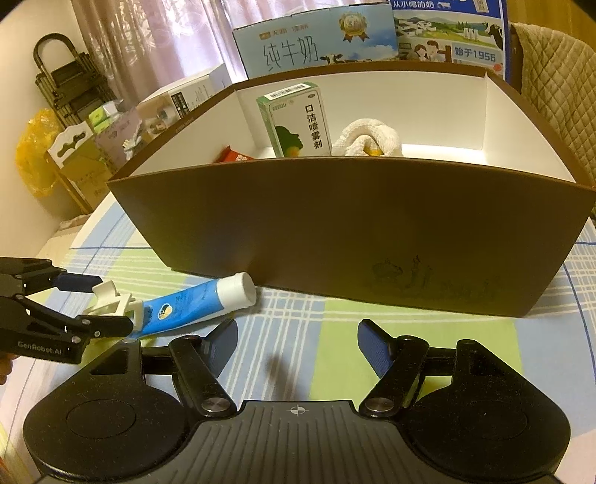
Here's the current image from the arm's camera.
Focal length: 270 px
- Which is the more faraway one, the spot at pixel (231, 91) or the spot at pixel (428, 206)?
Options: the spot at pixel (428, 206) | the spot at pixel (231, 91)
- the spot at pixel (231, 91)
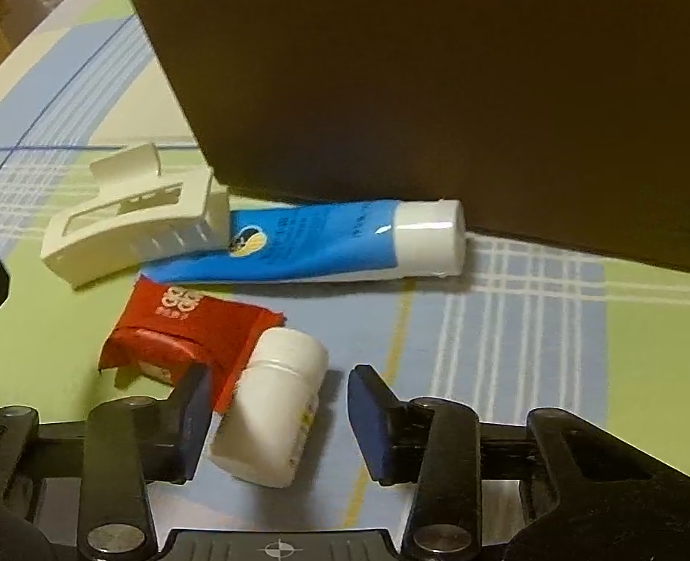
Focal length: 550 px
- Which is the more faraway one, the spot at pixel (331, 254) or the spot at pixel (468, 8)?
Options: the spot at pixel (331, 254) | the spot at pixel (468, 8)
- the spot at pixel (331, 254)
